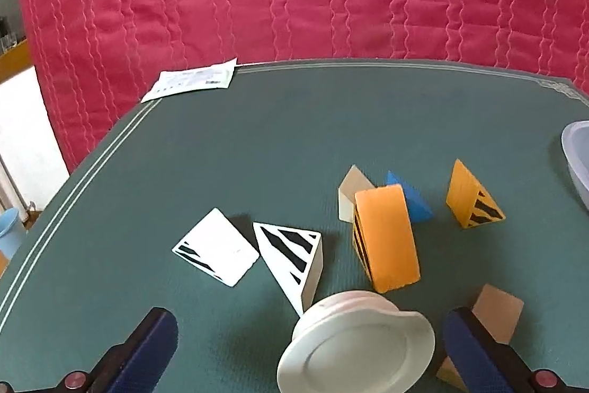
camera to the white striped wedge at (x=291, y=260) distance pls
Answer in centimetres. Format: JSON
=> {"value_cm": 16.6}
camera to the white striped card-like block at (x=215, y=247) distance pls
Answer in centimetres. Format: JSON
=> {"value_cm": 19.0}
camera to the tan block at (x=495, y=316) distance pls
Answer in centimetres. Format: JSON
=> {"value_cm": 14.8}
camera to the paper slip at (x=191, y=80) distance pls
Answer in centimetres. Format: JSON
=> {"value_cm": 45.8}
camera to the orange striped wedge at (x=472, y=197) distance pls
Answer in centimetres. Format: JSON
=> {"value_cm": 19.6}
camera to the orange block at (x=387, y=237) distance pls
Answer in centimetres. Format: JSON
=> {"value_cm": 18.2}
